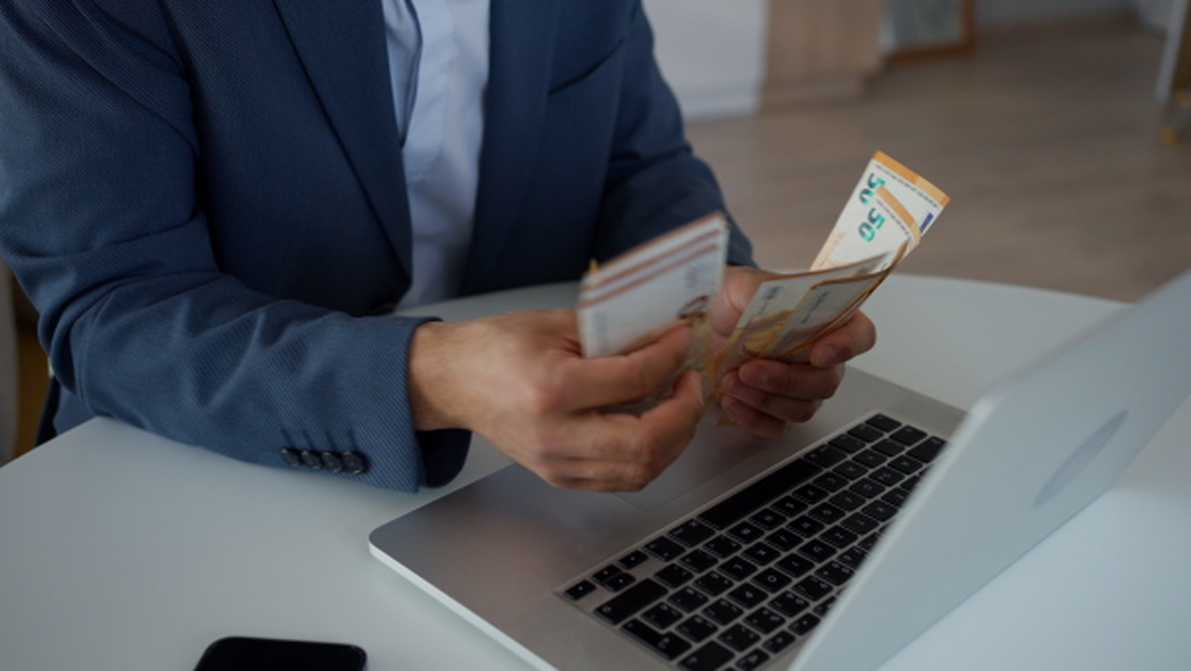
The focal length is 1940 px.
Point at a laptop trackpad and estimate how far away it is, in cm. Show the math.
Position in the image: (699, 465)
Endpoints: (628, 503), (777, 441)
Apparent size = √((777 - 628)² + (503 - 441)²) = 161 px
Actual size ≈ 8.5 cm
Distance from the camera = focal length × actual size / apparent size = 1940 × 8.5 / 161 = 102.4 cm
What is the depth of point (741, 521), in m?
0.963
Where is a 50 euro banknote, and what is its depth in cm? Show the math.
Position in the image: (836, 268)
Endpoints: (713, 396), (924, 179)
Apparent size = √((924 - 713)² + (396 - 179)²) = 303 px
Actual size ≈ 15.4 cm
Distance from the camera = focal length × actual size / apparent size = 1940 × 15.4 / 303 = 98.6 cm
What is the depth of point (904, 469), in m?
1.019
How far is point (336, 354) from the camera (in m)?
1.004
